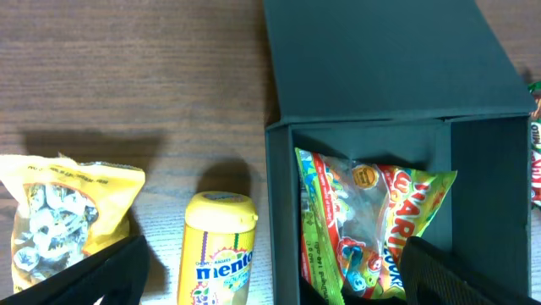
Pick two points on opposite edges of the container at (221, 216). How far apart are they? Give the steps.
Physical size ~ 5.2 cm
Edges: (183, 246), (252, 253)
Apparent size = sqrt((252 - 183)**2 + (253 - 246)**2) = 69 px
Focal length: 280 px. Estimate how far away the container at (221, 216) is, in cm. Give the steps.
Depth = focal length * physical size / apparent size = 280 * 5.2 / 69 = 21.1 cm
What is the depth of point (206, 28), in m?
0.243
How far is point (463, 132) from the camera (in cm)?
27.0
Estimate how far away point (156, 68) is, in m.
0.237
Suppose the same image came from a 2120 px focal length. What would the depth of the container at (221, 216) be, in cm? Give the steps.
Depth = focal length * physical size / apparent size = 2120 * 5.2 / 69 = 159.8 cm
